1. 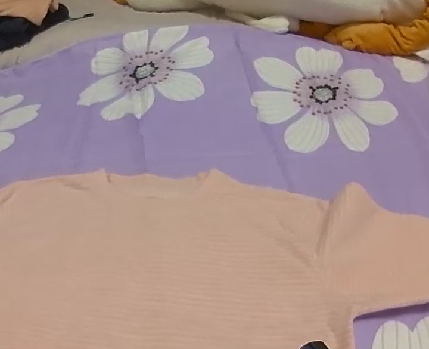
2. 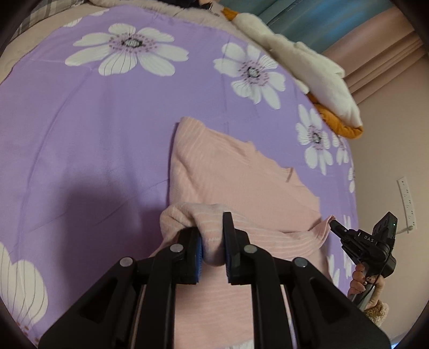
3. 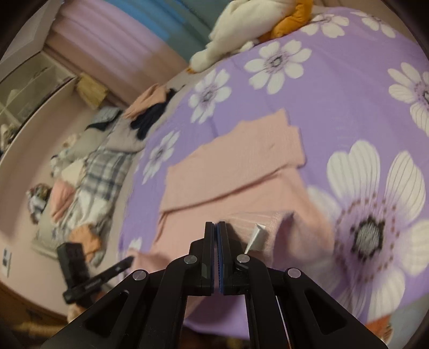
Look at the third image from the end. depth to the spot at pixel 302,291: 290 millimeters
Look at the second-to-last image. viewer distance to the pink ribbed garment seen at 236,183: 216 millimeters
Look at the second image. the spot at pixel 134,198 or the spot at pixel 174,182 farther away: the spot at pixel 174,182
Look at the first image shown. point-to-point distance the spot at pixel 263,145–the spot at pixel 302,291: 230 millimeters
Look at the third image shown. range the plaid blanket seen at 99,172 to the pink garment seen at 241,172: 936 millimeters
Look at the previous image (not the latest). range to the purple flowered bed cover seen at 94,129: 137 millimeters
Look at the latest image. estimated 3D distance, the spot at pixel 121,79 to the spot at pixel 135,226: 1544 millimeters
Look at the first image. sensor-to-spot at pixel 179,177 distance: 422 millimeters
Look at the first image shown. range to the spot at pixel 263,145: 478 millimeters
